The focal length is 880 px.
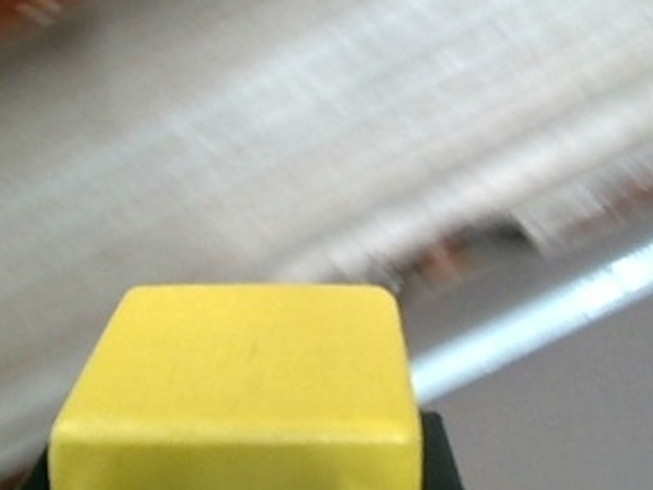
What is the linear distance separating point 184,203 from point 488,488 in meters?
0.237

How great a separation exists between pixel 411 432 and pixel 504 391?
0.313 metres

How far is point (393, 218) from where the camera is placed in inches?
9.84

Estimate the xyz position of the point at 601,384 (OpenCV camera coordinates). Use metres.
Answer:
(0.132, 0.066, 0.433)

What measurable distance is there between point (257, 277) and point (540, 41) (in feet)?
0.388

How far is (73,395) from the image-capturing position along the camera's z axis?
0.444 feet

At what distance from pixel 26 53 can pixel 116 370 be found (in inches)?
6.52

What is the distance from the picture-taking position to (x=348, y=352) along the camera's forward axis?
148 millimetres

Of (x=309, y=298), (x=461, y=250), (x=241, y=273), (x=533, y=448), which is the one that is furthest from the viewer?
(x=533, y=448)

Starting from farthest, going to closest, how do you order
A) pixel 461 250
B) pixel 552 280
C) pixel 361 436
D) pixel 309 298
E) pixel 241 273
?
pixel 241 273 → pixel 552 280 → pixel 461 250 → pixel 309 298 → pixel 361 436

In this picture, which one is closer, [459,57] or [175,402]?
[175,402]

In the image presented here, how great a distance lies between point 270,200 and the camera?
28.2 centimetres

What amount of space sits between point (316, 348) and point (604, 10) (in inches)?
7.10

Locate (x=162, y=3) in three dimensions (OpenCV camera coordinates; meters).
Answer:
(-0.052, -0.077, 0.271)

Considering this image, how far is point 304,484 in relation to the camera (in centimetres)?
12.9

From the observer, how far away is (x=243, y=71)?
0.275 m

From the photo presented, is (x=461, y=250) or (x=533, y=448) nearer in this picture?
(x=461, y=250)

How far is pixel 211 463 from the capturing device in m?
0.128

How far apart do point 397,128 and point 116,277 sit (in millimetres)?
102

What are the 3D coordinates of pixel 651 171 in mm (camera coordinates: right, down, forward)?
(83, -19, 223)

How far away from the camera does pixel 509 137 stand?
28.0cm

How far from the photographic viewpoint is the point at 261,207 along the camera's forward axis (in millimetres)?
282
